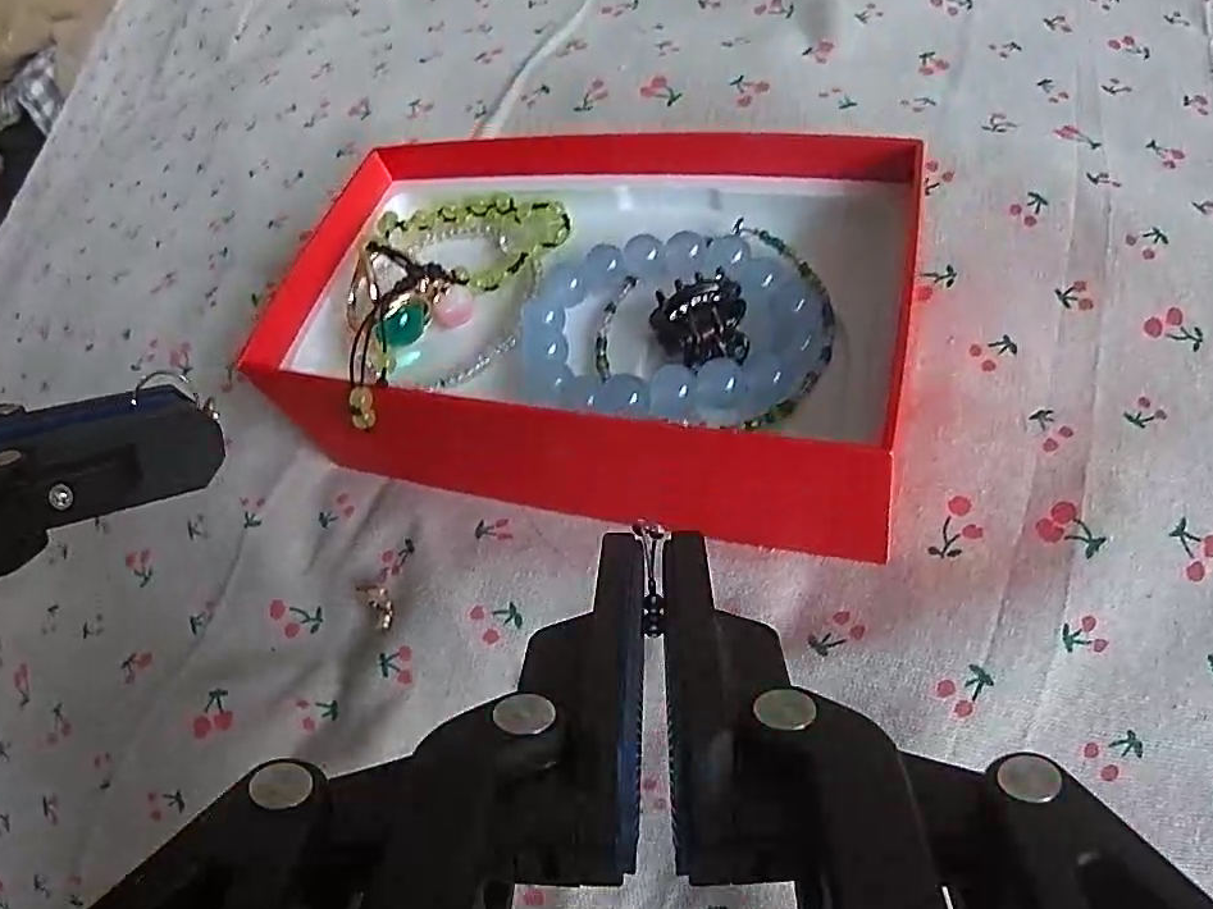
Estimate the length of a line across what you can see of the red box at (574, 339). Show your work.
Actual span ≈ 10.9 cm
Edges: (558, 509), (595, 136)
Span in the image = √((595 - 558)² + (509 - 136)²) = 375 px
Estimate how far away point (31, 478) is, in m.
0.111
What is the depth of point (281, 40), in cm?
44.7
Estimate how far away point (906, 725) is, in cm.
15.6
